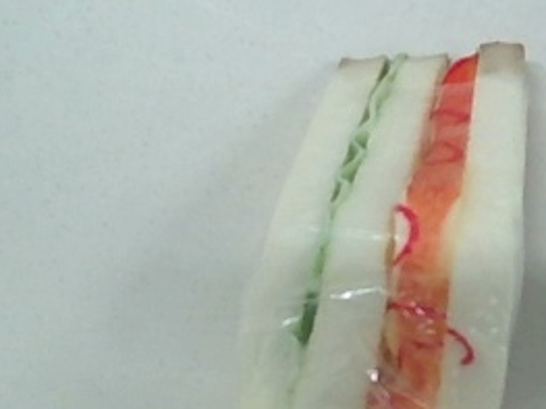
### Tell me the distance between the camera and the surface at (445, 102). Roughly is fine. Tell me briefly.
Maybe 7 in.

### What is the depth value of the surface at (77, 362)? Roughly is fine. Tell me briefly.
About 9 in from the camera.

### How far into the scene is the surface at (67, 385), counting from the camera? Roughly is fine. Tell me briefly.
Roughly 9 in.

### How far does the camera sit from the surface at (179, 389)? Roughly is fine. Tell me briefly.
Close to 9 in.

